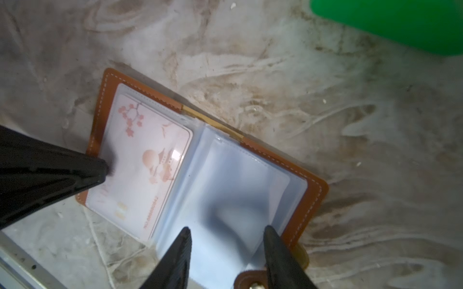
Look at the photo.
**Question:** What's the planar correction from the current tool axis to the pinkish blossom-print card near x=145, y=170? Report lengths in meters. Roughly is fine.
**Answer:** left by 0.06 m, up by 0.02 m

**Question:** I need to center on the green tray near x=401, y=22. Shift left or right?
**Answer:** right

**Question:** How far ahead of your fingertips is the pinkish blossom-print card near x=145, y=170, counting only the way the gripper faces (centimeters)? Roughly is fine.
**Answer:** about 3 cm

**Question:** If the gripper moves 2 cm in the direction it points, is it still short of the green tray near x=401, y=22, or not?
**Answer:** yes

